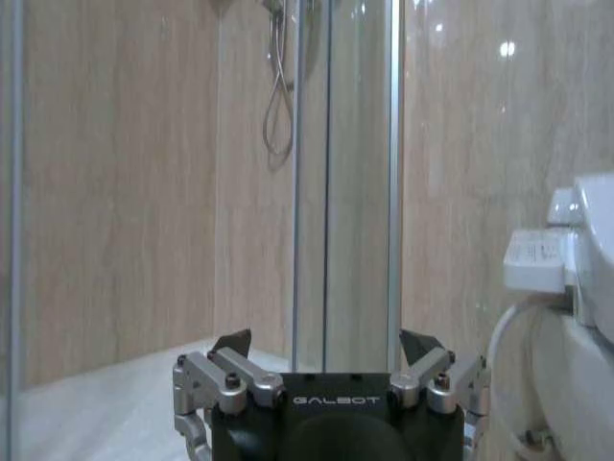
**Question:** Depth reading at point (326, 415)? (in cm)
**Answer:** 12.1

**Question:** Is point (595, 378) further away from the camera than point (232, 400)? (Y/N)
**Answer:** Y.

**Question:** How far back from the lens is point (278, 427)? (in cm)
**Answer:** 11.9

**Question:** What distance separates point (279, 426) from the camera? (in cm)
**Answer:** 12.0

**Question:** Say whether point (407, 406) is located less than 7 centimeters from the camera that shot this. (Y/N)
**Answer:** N.

